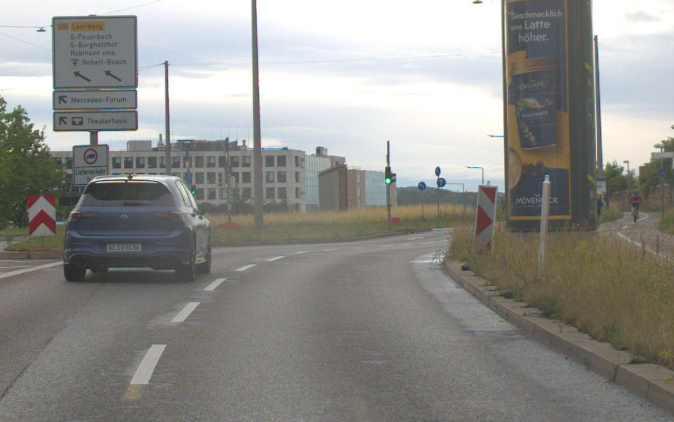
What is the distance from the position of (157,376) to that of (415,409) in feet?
8.47

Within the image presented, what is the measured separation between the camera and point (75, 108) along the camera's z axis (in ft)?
157

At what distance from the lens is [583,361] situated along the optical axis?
50.1 ft

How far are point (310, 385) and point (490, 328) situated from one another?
593 cm

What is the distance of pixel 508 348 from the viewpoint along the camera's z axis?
16808 mm

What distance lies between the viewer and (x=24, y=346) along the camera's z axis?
1662 centimetres

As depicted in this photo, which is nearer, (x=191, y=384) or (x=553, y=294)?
(x=191, y=384)

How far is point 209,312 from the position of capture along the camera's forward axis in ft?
69.4

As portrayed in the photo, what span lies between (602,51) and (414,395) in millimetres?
17538

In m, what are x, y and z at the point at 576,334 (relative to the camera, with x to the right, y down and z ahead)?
(2.02, 1.04, 16.29)

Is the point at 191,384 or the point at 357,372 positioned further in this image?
the point at 357,372

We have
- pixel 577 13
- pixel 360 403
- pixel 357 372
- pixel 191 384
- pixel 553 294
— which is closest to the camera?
pixel 360 403

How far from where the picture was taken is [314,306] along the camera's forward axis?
22.4 m

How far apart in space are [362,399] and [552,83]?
57.4ft

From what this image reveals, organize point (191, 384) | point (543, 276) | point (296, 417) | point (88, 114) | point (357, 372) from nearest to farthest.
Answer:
point (296, 417) → point (191, 384) → point (357, 372) → point (543, 276) → point (88, 114)

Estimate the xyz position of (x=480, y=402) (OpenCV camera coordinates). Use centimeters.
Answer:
(95, 126, 1275)

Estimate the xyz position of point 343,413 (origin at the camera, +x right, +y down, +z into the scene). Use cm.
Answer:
(4, 127, 1216)

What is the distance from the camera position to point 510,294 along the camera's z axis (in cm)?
2218

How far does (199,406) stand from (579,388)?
2.98 meters

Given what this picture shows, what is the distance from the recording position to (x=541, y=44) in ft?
97.7

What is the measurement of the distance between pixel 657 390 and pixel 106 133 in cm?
3627

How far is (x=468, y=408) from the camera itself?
1240 centimetres

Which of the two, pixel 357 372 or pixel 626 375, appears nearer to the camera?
pixel 626 375
